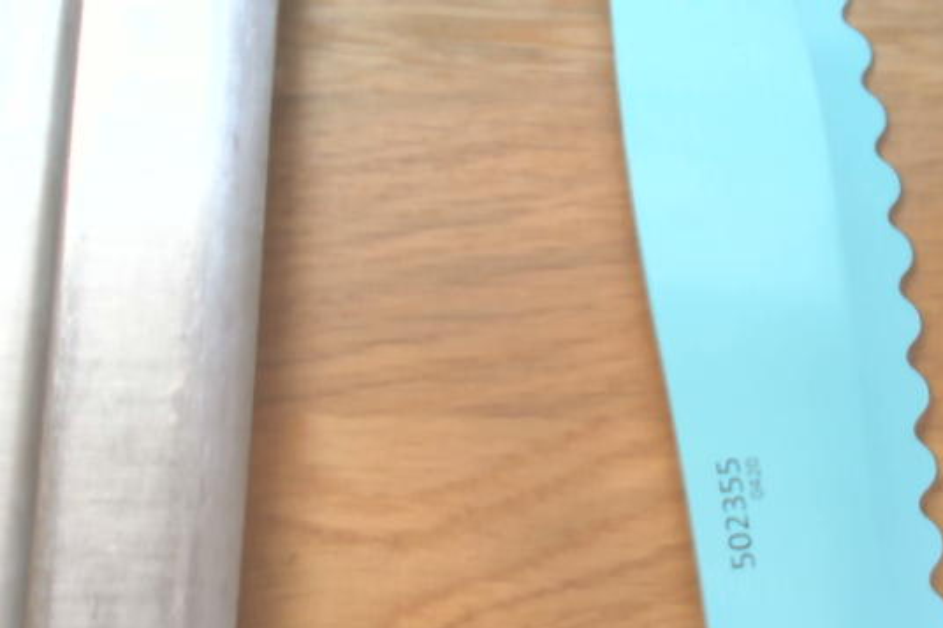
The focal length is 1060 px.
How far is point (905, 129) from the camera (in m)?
0.158
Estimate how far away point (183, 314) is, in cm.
14.6
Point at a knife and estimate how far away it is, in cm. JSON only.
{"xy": [776, 259], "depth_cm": 15.4}
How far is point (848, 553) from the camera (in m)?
0.150
